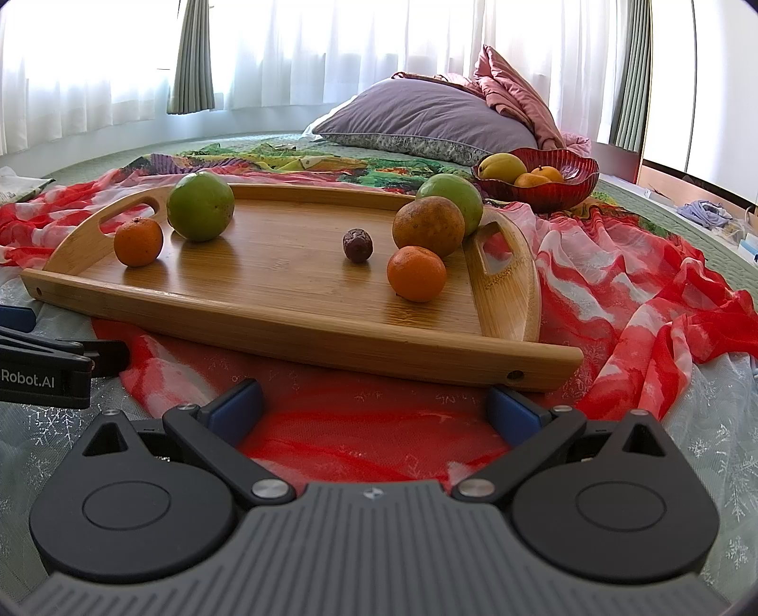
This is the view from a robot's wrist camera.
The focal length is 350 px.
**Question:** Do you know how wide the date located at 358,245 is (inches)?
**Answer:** 0.8 inches

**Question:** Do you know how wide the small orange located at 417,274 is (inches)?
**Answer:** 1.4 inches

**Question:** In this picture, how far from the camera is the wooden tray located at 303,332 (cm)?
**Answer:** 15.1 centimeters

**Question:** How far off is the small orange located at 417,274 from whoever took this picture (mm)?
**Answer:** 196 millimeters

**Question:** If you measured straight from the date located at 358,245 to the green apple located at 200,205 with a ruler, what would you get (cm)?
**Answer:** 12.7 centimeters

